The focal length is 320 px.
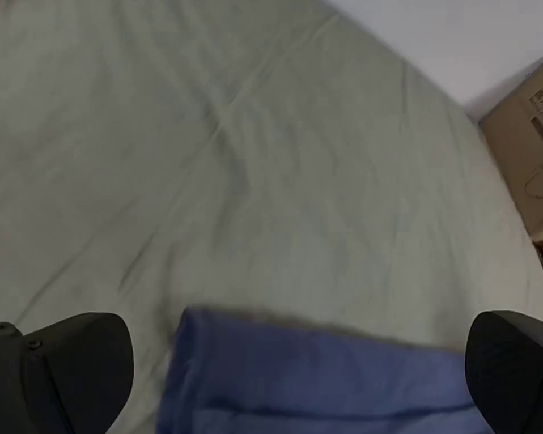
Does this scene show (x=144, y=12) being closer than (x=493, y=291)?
Yes

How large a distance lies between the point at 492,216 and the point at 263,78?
0.62 meters

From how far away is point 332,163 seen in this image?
1.334 ft

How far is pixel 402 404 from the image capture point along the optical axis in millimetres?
277

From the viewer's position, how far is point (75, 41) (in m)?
0.28

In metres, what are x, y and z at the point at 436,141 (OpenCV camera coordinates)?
(0.387, -0.167, 0.673)

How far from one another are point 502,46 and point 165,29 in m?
1.15

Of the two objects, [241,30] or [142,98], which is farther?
[241,30]

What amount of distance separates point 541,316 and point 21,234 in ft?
2.98

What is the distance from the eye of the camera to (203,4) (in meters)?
0.45

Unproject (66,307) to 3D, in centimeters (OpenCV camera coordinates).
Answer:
(-13.3, 6.4, 18.1)

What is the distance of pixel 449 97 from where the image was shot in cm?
105.8

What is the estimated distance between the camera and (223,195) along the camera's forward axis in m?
0.29

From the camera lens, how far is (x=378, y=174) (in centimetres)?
45.5

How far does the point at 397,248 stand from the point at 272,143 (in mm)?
207

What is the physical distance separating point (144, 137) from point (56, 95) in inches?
3.81

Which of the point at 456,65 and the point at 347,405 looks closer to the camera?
the point at 347,405

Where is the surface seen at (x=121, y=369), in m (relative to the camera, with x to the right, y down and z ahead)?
(-0.043, 0.045, 0.081)

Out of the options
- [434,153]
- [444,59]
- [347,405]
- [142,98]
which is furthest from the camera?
[444,59]

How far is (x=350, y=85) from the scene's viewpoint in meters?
0.57

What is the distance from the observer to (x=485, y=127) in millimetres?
1078

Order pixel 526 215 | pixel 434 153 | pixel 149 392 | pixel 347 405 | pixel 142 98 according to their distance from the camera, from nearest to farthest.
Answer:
1. pixel 149 392
2. pixel 347 405
3. pixel 142 98
4. pixel 434 153
5. pixel 526 215

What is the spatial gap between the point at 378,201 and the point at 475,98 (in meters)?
1.02
